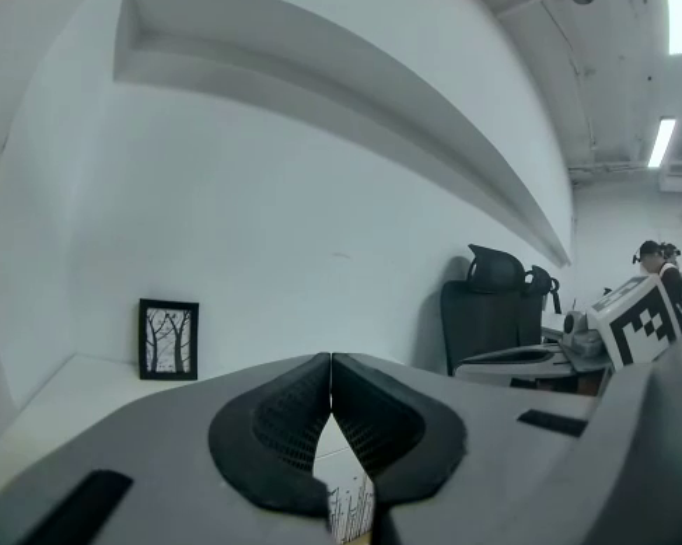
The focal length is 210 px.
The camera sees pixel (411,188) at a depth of 23.5 inches.
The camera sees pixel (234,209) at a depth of 14.5 inches.
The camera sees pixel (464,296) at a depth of 26.6 inches.
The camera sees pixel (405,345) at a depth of 26.5 inches.
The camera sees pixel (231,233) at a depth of 14.7 inches.
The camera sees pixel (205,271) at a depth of 14.1 inches.
